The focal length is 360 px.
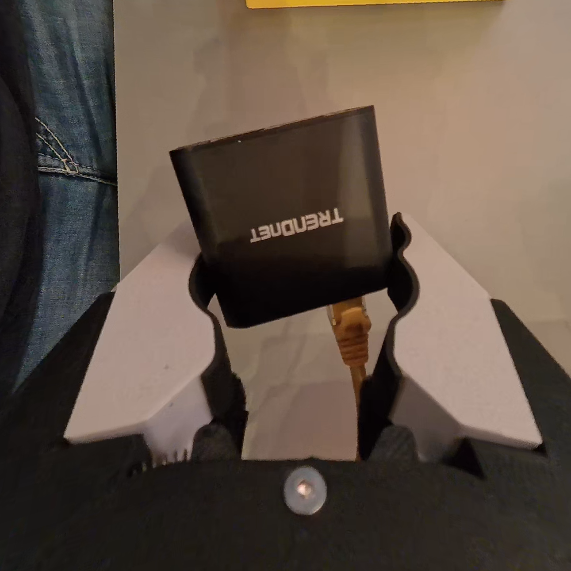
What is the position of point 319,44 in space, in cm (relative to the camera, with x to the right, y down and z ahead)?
(3.2, -22.4, 30.2)

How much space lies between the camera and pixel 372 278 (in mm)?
101

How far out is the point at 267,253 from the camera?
9.4cm

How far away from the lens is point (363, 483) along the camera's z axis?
0.053 meters

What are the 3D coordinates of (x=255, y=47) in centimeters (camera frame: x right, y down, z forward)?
(-2.5, -21.5, 29.8)

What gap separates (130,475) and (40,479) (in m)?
0.013

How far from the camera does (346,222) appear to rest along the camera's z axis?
0.305 ft

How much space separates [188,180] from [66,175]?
26.3cm

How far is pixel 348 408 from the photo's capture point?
10.96 inches

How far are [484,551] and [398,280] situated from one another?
0.220 feet

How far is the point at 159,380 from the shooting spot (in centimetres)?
7.2

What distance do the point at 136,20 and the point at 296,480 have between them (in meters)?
0.377

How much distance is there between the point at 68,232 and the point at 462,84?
37.1 cm

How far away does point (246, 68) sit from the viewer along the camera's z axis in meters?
0.296

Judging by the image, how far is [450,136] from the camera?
0.302 metres

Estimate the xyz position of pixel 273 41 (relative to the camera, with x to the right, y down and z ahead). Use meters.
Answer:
(-0.010, -0.223, 0.300)

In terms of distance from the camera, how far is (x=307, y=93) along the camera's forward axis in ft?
0.977

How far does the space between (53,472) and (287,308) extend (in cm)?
6.0
